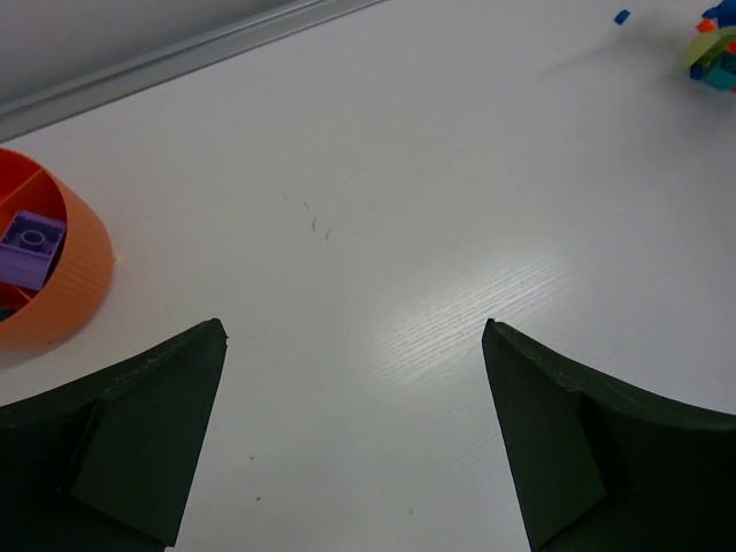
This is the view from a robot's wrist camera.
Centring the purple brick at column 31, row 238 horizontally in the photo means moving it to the right.
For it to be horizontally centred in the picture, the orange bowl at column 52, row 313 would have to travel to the right.
